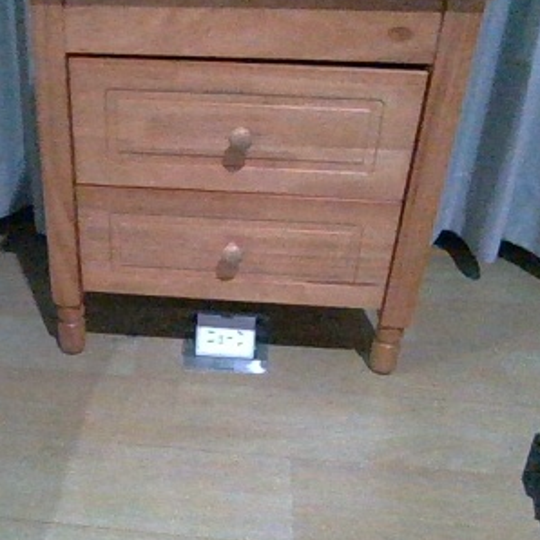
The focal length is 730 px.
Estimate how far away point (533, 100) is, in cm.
101.4
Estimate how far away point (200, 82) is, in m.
0.76
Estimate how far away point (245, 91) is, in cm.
75.7
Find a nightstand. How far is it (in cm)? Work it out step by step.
Position in the image: (247, 104)
Endpoints: (39, 130), (448, 156)
Size in the image = sqrt((448 - 39)^2 + (156 - 130)^2) = 410 px
Actual size: about 44.1 cm
Depth = focal length * actual size / size in the image = 730 * 44.1 / 410 = 78.5 cm
